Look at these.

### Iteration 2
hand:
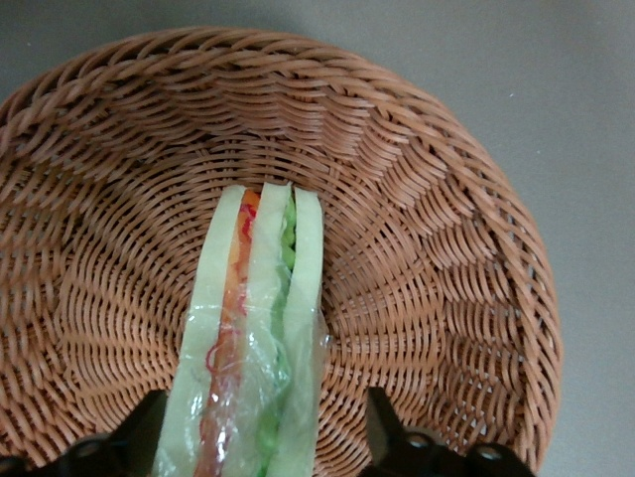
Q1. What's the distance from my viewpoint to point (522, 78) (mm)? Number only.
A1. 198


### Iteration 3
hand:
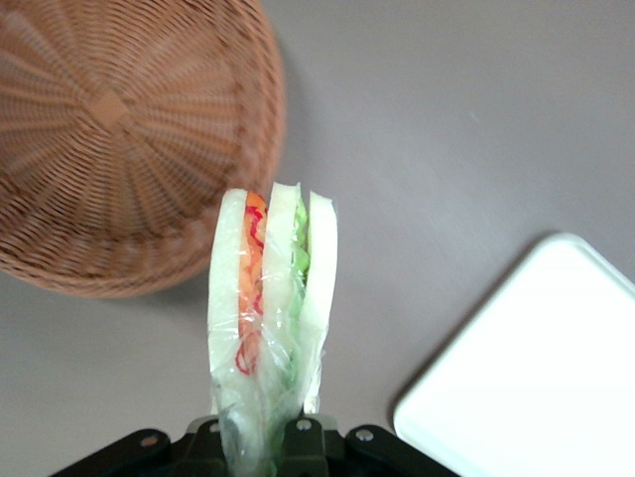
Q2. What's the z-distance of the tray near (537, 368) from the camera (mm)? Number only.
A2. 390

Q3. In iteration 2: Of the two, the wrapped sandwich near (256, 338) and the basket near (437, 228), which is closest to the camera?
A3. wrapped sandwich


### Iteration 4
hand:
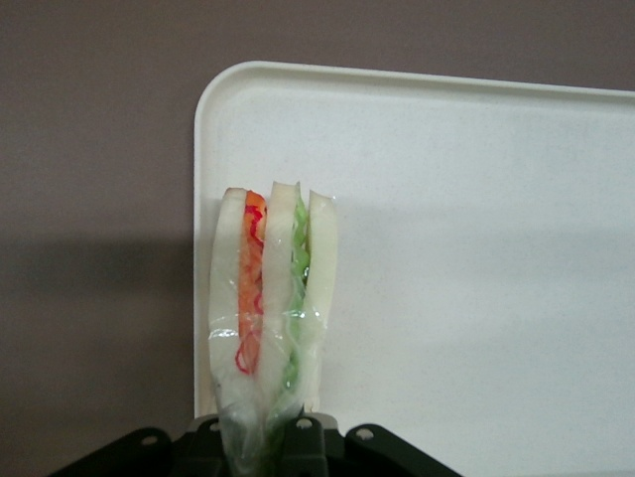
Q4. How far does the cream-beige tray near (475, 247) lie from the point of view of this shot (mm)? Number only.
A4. 236

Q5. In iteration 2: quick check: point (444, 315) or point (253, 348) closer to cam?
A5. point (253, 348)

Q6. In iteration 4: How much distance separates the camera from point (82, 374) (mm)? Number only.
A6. 216

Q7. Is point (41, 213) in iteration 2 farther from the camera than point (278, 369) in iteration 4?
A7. Yes.

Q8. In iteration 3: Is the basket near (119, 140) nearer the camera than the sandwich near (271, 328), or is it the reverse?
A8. sandwich

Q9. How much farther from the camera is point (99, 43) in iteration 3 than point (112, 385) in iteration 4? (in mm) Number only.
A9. 90

